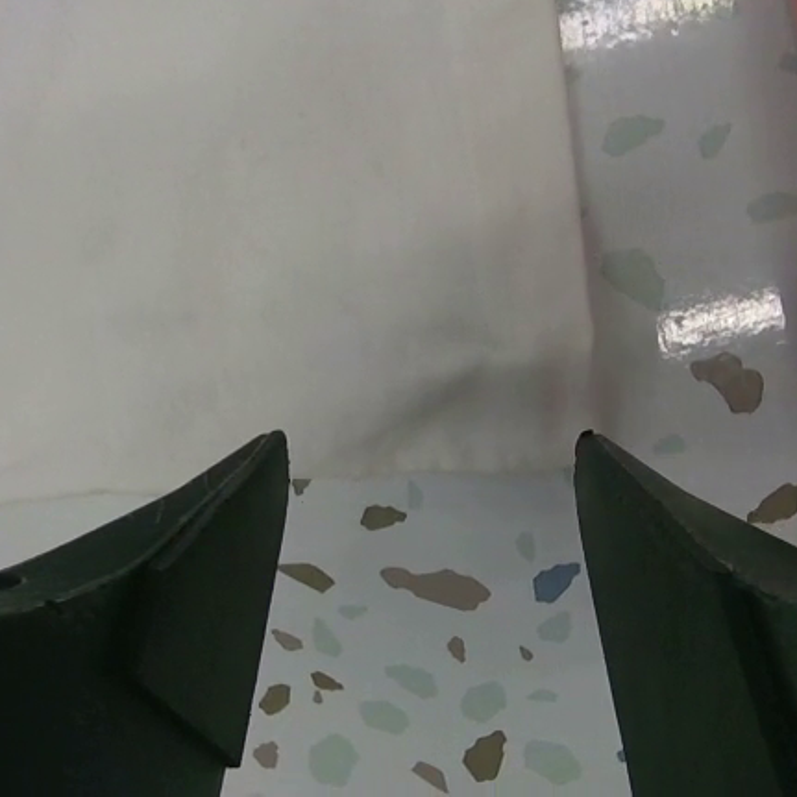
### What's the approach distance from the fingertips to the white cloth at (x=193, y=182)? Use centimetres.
7 centimetres.

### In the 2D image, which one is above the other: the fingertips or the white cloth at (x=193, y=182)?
The white cloth at (x=193, y=182).

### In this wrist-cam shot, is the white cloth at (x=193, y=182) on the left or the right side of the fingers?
Left.

